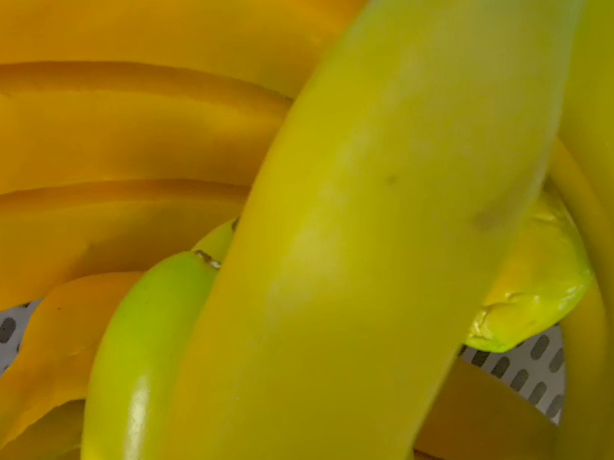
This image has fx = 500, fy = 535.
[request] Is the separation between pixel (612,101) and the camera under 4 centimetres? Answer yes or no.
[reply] No
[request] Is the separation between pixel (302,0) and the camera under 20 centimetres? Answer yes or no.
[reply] Yes
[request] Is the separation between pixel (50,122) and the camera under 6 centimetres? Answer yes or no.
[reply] No
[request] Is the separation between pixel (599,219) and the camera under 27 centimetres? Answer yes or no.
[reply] Yes
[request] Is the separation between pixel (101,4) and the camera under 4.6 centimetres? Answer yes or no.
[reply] No
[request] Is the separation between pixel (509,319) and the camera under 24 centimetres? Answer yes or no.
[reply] Yes
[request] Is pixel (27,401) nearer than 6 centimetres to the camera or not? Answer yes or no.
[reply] No
